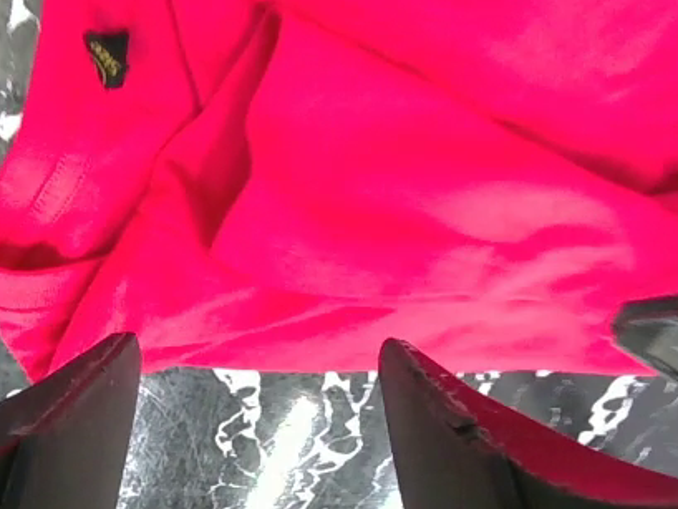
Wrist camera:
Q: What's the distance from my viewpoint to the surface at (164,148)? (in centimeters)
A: 19.7cm.
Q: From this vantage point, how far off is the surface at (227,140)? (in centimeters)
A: 19.7cm.
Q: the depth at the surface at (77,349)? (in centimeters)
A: 20.6cm.
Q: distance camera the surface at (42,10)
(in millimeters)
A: 174mm.
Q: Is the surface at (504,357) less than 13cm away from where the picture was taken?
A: No.
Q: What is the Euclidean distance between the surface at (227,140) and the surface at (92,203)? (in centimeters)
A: 4.8cm.
